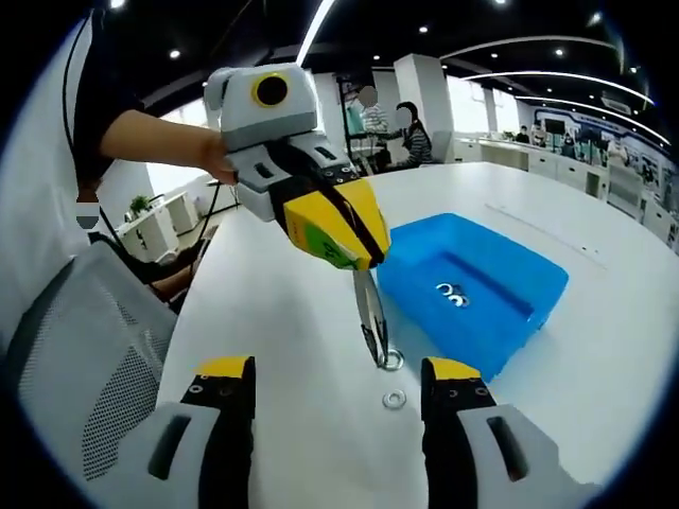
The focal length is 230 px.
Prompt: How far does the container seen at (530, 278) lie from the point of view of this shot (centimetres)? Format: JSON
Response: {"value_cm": 15.2}

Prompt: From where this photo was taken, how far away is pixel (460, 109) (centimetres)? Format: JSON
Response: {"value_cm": 365.7}

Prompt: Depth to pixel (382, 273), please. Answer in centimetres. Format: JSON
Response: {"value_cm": 21.4}

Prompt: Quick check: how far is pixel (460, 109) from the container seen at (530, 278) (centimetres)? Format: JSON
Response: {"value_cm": 546.8}

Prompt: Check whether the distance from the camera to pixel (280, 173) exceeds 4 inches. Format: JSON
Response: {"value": true}

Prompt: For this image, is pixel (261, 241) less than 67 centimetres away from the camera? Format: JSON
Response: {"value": true}

